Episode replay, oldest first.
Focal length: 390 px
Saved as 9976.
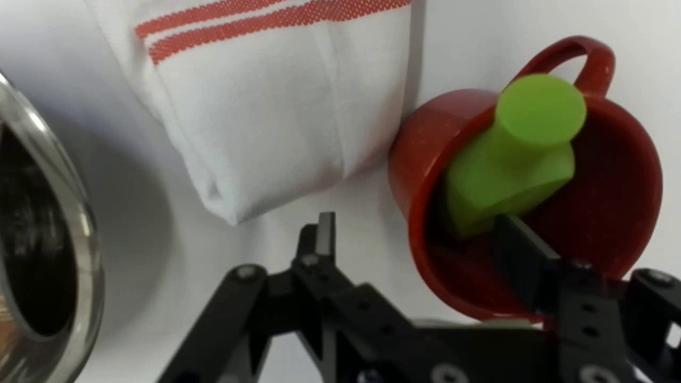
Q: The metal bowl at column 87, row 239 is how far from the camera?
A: approximately 15.3 centimetres
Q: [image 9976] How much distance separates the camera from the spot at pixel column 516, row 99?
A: approximately 12.3 centimetres
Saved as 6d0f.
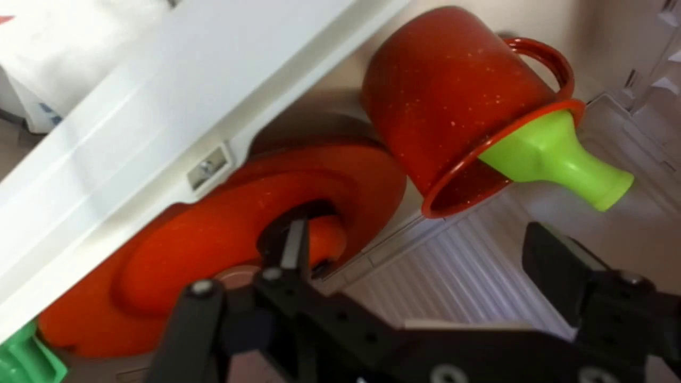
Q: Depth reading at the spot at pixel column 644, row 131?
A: approximately 34.4 centimetres
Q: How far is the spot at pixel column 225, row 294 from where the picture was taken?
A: approximately 10.8 centimetres
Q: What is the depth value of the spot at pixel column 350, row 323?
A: approximately 8.9 centimetres
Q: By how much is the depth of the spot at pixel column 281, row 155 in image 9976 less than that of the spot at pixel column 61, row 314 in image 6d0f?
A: 5.8 centimetres
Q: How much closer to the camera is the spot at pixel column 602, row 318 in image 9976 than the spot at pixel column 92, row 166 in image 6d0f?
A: 6.6 centimetres
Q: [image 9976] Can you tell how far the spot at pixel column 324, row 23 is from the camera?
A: approximately 15.8 centimetres
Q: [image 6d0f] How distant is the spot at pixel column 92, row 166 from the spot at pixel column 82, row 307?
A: approximately 11.2 centimetres
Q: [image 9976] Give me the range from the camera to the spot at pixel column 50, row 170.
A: approximately 14.2 centimetres
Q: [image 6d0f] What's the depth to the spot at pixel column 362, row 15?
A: approximately 12.6 centimetres
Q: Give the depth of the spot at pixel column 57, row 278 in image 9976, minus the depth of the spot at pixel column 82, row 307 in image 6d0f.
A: -5.9 centimetres
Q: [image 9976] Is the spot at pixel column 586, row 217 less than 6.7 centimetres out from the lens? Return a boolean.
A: false
